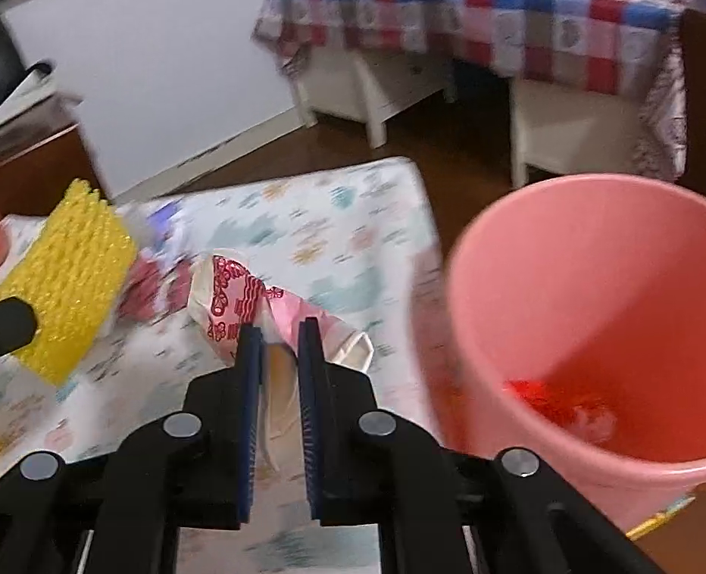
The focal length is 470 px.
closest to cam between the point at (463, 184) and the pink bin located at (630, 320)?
The pink bin located at (630, 320).
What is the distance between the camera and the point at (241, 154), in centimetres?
160.8 centimetres.
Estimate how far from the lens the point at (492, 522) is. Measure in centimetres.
7.3 centimetres.
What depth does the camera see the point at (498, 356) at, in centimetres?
36.1 centimetres.
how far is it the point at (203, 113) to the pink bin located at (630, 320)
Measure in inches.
57.7 inches.
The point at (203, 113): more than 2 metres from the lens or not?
No.
